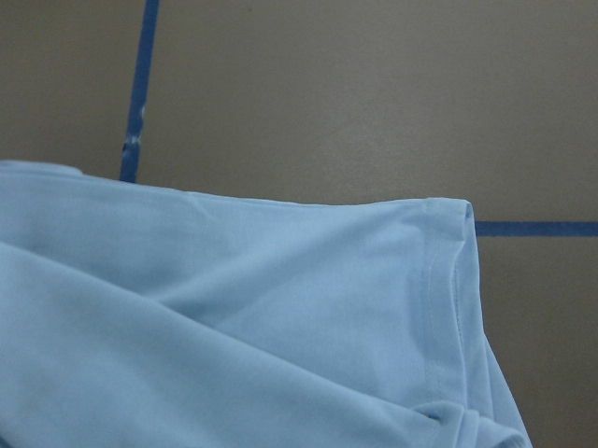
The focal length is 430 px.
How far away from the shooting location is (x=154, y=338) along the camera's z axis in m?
0.218

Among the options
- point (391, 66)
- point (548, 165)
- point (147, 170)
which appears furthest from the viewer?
point (391, 66)

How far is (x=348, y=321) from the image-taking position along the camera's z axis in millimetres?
228

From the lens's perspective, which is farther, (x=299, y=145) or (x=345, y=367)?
(x=299, y=145)

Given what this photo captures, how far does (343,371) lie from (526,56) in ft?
0.928

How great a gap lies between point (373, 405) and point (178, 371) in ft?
0.317

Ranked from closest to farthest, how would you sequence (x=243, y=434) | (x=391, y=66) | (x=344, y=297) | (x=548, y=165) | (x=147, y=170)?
(x=243, y=434), (x=344, y=297), (x=147, y=170), (x=548, y=165), (x=391, y=66)

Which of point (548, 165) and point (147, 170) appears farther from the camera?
point (548, 165)

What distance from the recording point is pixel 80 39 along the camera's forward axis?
1.008 ft

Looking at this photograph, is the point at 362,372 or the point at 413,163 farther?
the point at 413,163

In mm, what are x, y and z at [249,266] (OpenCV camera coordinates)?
(-28, 24, 238)

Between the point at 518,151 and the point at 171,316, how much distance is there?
24.6 centimetres

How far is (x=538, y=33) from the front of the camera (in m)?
0.349

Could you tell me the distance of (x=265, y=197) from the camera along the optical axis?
262mm

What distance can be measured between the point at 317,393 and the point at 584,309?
0.533ft

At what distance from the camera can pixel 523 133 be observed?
301mm

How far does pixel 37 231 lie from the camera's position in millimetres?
234

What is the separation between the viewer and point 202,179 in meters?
0.264

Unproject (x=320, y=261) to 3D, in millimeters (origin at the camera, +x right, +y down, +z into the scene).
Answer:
(12, 22, 240)

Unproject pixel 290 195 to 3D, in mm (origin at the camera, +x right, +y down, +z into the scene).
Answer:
(-6, -17, 264)

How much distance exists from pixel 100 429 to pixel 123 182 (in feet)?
0.424

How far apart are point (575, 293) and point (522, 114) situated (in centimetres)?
13.3

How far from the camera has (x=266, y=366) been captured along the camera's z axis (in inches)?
8.54
